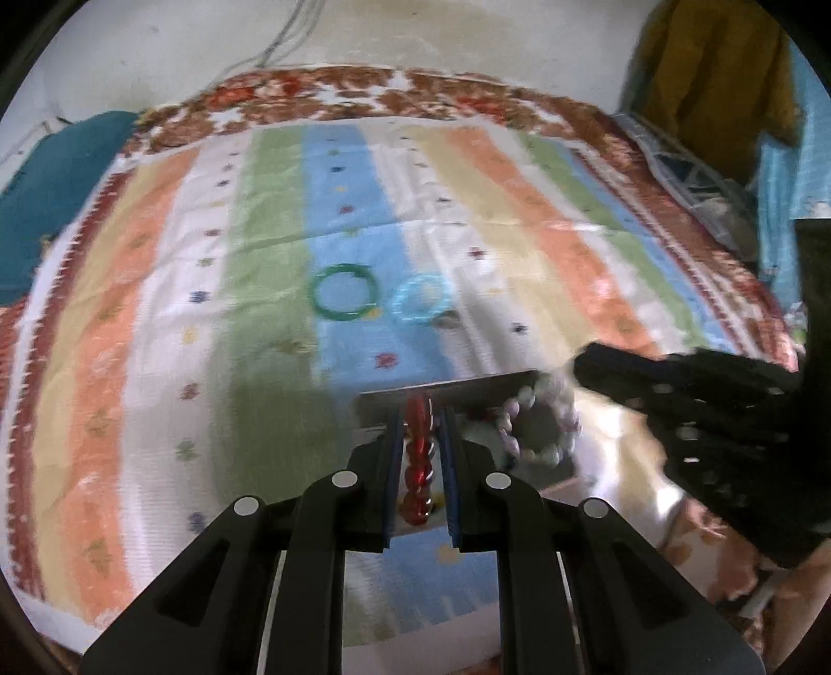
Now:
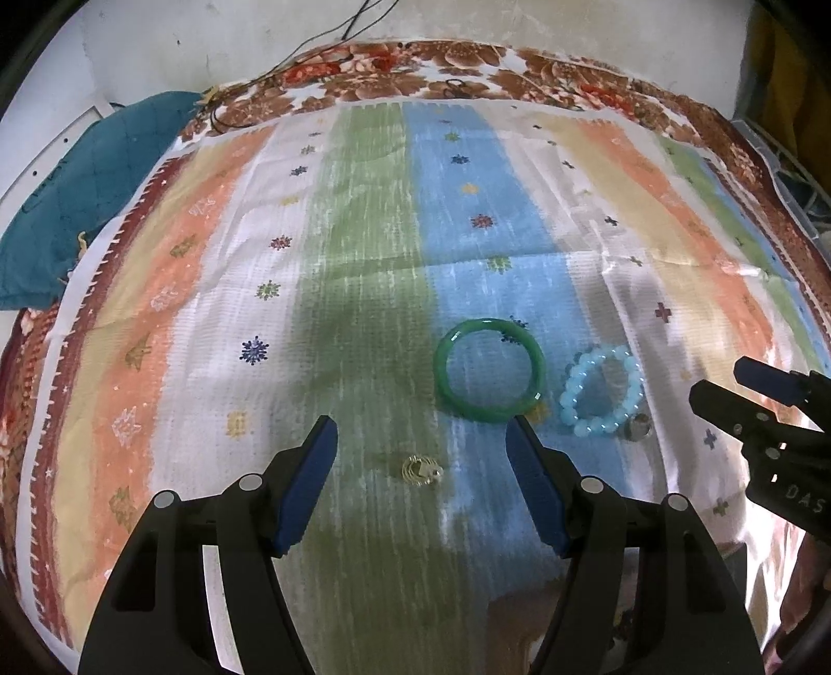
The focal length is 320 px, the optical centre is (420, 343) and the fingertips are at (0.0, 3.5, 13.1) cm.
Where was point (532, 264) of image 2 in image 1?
[376, 231]
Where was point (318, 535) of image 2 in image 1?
[238, 389]
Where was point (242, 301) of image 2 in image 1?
[188, 269]
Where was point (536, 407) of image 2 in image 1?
[374, 310]
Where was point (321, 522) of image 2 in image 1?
[240, 381]
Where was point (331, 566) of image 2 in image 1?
[245, 406]
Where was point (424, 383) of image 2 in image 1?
[304, 303]
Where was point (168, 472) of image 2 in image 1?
[138, 381]
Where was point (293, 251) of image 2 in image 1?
[221, 237]
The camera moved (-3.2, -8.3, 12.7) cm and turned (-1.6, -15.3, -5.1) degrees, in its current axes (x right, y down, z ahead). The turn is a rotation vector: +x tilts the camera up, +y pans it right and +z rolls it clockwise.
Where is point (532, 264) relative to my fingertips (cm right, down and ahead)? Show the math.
Match in image 1: (376, 231)
Lens distortion: too large to triangulate
Estimated depth ≈ 24.5 cm
Right of the camera ≈ 9.1 cm
Down from the camera ≈ -6.5 cm
Offset = (right, down, depth) - fingertips = (9.1, -6.5, 24.5) - (0.0, 3.5, 13.1) = (9.1, -10.0, 11.4) cm
Between the fingers? no
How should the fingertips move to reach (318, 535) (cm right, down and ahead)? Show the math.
Match in image 1: (238, 389)
Lens distortion: too large to triangulate
Estimated depth ≈ 14.7 cm
Right of the camera ≈ -5.6 cm
Down from the camera ≈ 10.6 cm
Offset = (right, down, depth) - fingertips = (-5.6, 10.6, 14.7) - (0.0, 3.5, 13.1) = (-5.6, 7.1, 1.6) cm
Between the fingers? no
